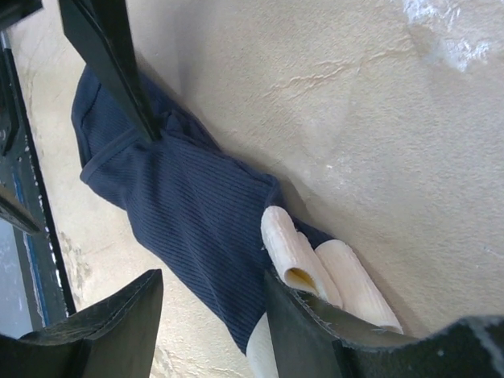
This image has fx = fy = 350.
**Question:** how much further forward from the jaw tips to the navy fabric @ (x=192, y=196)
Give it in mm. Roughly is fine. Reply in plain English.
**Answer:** 46 millimeters.

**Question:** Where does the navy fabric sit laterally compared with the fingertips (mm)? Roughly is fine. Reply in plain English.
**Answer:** Close to 10 millimeters to the left.

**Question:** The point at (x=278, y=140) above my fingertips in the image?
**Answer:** Yes.

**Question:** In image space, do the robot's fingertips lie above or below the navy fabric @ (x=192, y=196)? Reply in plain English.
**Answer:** In the picture, the robot's fingertips are below the navy fabric @ (x=192, y=196).

